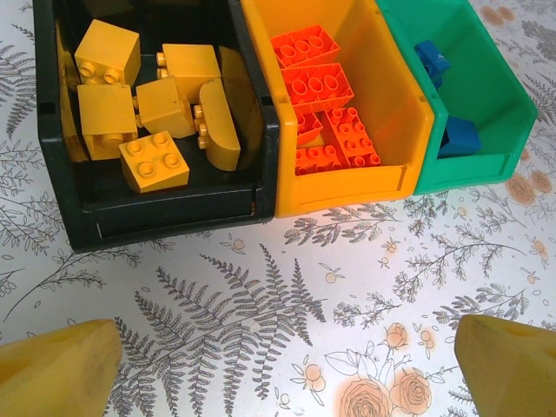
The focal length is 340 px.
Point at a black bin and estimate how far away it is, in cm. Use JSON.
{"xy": [105, 215], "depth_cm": 18.2}
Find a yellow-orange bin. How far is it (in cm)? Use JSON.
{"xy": [391, 103], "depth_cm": 26.8}
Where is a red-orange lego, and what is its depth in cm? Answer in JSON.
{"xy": [306, 47], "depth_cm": 28.1}
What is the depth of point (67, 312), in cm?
19.6
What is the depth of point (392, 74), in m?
0.26
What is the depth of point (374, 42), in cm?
27.3
